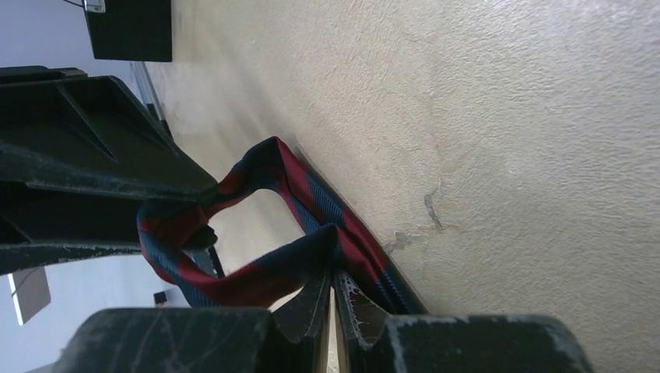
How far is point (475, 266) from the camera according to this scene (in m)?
0.098

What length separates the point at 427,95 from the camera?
10.3 cm

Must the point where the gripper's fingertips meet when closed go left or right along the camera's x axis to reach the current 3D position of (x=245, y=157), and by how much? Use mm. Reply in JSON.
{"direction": "left", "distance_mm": 45}

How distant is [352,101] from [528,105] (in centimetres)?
6.8

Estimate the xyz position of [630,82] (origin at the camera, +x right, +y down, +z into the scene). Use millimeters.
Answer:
(56, -21, 63)

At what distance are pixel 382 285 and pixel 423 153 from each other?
5.3cm

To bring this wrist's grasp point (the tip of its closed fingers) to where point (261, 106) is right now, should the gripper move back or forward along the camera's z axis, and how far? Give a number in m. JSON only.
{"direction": "forward", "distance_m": 0.059}

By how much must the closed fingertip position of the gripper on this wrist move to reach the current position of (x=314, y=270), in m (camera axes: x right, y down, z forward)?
(-0.007, -0.002, -0.003)

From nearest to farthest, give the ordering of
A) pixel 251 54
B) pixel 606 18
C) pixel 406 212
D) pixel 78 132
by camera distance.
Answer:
pixel 606 18, pixel 406 212, pixel 78 132, pixel 251 54

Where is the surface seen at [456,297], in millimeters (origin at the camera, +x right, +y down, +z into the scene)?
(38, 34, 106)

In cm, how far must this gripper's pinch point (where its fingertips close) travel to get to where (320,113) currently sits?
7.2

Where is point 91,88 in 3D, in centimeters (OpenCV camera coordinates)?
(-11.1, -4.6, 15.1)

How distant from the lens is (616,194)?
68 mm

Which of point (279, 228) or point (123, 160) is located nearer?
point (123, 160)

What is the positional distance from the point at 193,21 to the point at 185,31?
0.036 m

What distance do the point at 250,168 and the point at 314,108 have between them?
48 mm

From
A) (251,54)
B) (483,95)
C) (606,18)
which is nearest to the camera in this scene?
(606,18)

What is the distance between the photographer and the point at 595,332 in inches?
2.95

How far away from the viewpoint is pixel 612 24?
2.52 inches

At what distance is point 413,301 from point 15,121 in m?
0.170

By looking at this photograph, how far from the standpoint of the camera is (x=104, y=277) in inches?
100.56

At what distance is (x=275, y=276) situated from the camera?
0.137m

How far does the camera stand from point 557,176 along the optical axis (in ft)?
0.251

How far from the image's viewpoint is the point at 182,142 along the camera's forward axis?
1.391ft

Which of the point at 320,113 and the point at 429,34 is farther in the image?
the point at 320,113

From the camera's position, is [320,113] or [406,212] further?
[320,113]

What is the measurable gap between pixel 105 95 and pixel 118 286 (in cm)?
296.0
